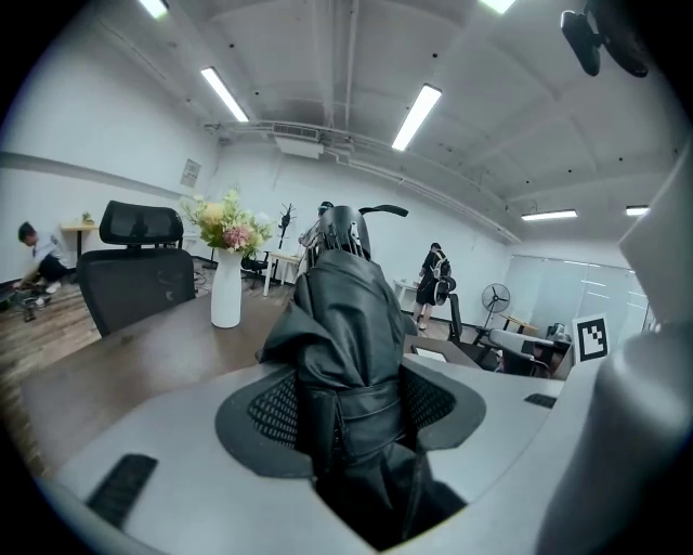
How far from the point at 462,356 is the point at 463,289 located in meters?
3.810

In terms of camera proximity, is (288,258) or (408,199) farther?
(408,199)

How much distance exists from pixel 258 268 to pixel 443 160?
4.459 m

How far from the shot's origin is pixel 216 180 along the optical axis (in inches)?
112.64

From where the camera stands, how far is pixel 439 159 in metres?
2.880

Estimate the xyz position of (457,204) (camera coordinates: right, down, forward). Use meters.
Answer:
(2.278, -1.502, 2.872)

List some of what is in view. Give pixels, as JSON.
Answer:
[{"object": "umbrella", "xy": [340, 324]}]

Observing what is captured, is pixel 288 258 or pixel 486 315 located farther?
pixel 486 315

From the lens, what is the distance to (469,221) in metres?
3.423

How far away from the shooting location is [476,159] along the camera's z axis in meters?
2.389

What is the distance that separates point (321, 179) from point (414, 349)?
3.496 m

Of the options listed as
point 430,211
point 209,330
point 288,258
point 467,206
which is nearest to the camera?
point 209,330

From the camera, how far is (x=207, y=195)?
2.880 metres

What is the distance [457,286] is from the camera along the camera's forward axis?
3557 millimetres

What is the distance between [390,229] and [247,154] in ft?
11.979

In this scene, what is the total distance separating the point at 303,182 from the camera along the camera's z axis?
306.9cm

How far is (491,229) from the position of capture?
3.503m

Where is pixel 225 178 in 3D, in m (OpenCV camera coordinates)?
(-2.759, -2.234, 2.886)
